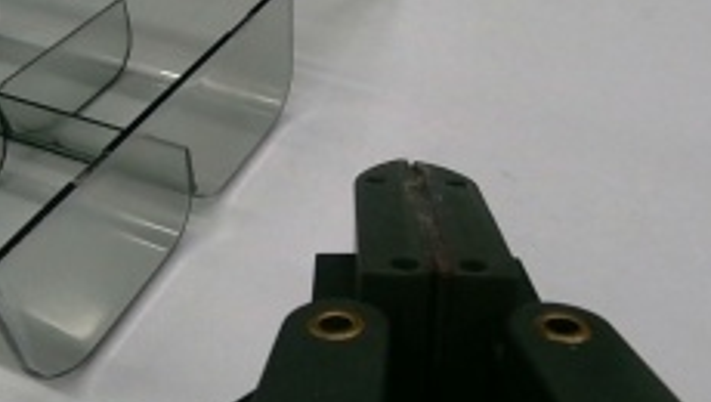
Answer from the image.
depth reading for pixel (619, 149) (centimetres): 21.1
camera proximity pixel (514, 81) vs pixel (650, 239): pixel (650, 239)
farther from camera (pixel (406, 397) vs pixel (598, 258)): pixel (598, 258)
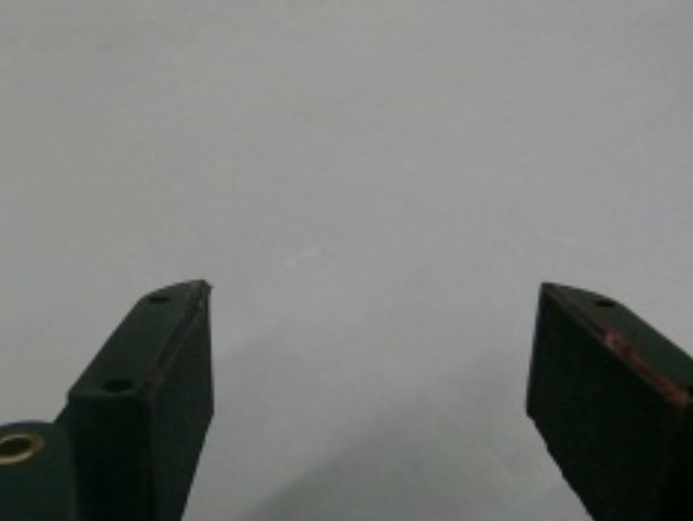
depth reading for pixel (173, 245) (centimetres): 16.7
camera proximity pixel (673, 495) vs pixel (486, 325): pixel (673, 495)
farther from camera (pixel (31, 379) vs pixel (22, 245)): pixel (22, 245)
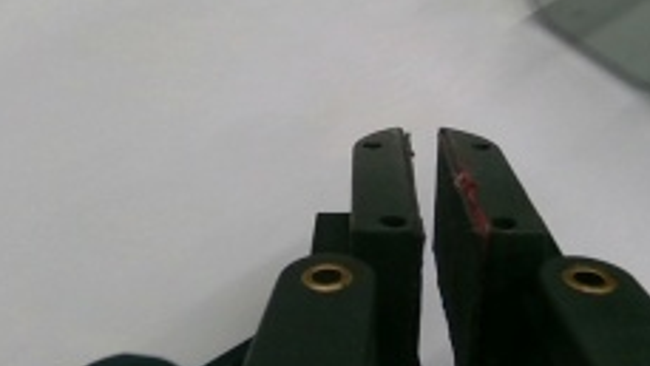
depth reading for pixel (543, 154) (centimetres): 15.9
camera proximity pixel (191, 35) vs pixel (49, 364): pixel (49, 364)
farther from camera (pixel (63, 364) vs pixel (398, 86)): pixel (398, 86)
